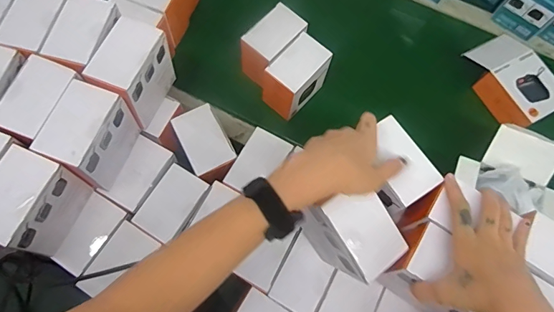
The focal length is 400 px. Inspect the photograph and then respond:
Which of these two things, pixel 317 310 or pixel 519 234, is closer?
pixel 519 234

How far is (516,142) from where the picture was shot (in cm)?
57.7

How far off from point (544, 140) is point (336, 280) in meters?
0.348

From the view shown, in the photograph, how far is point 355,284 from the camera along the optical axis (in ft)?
1.735

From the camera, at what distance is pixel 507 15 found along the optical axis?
0.785m

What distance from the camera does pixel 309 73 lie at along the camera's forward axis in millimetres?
625

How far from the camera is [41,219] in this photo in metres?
0.447

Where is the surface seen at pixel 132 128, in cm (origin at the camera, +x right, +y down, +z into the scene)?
(-19.4, -3.8, 53.0)

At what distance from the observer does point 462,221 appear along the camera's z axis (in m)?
0.425

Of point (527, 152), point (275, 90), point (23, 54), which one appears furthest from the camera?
point (275, 90)

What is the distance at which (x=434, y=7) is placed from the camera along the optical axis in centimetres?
83.9

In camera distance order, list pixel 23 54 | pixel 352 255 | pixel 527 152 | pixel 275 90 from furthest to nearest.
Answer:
pixel 275 90 → pixel 527 152 → pixel 23 54 → pixel 352 255

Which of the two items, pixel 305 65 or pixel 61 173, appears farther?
pixel 305 65

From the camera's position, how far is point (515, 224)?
0.452m

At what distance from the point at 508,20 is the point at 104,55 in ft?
2.453

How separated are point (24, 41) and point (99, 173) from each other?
0.188 m

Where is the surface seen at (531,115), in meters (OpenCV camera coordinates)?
(0.436, -0.071, 0.701)

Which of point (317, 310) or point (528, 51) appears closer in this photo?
point (317, 310)

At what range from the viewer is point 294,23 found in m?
0.652

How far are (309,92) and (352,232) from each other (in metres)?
0.337

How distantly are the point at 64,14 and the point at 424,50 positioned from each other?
69.2 centimetres

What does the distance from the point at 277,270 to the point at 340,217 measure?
0.156 meters

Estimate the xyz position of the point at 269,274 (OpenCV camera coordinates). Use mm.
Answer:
(-10, 153, 531)
